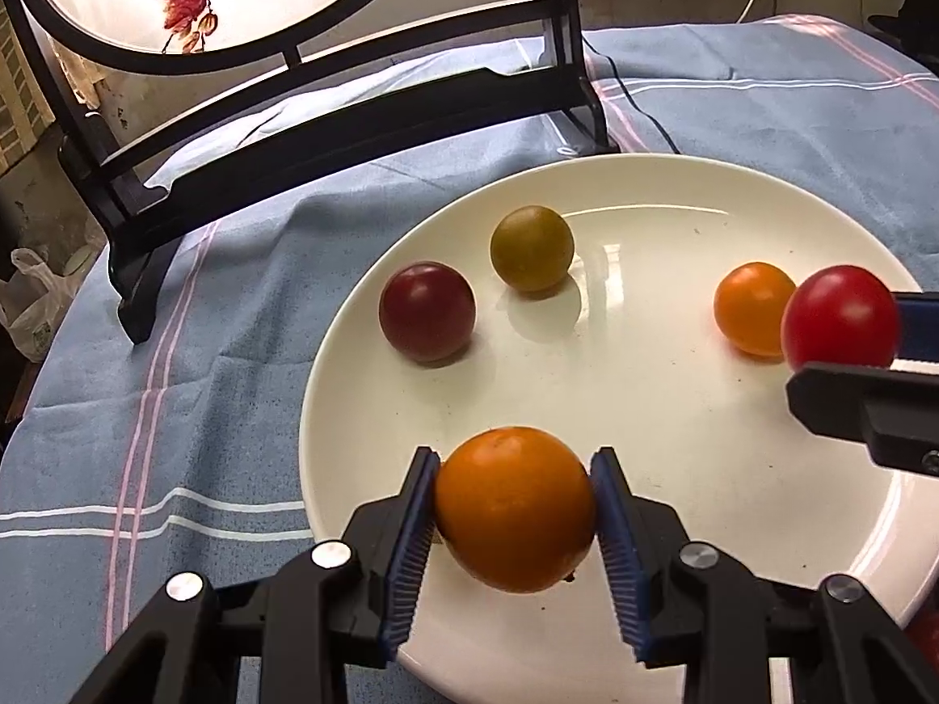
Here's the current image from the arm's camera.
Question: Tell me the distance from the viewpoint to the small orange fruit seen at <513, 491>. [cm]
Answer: approximately 9.7 cm

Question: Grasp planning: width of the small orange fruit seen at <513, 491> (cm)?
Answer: approximately 3.4 cm

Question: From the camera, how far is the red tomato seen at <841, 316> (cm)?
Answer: approximately 8.8 cm

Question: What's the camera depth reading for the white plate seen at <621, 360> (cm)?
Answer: approximately 19.9 cm

